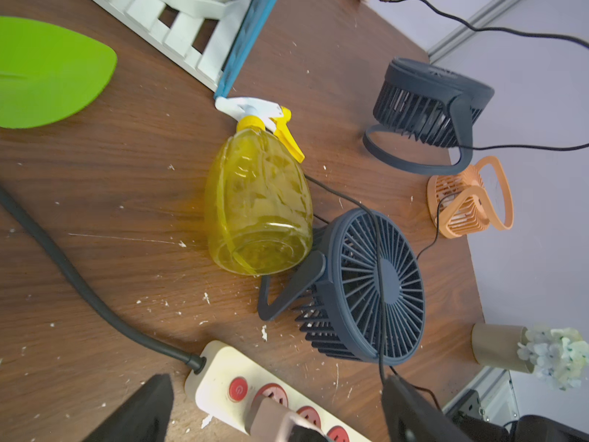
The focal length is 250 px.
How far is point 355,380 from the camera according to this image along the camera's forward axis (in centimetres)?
29.9

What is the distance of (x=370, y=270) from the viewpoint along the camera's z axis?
0.214 meters

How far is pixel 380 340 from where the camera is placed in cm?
19.2

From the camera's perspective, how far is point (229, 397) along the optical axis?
0.180 meters

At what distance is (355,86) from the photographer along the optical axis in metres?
0.456

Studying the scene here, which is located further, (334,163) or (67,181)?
(334,163)

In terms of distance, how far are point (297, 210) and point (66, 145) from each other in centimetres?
18.2

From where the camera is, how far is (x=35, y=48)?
0.173 meters

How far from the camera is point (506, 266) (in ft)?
1.892

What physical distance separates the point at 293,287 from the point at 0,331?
0.194 meters

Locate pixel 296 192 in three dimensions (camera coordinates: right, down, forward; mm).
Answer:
(0, -19, 193)

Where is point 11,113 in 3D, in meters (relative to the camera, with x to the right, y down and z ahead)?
(-0.193, -0.069, 0.159)

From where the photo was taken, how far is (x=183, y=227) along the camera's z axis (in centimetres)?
21.7

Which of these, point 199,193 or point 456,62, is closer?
point 199,193

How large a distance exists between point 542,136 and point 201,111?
67.2cm

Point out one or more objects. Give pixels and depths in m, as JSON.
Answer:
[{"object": "orange fan", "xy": [457, 206], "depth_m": 0.473}]

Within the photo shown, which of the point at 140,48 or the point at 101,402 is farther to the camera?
the point at 140,48

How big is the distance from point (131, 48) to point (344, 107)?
0.297 metres
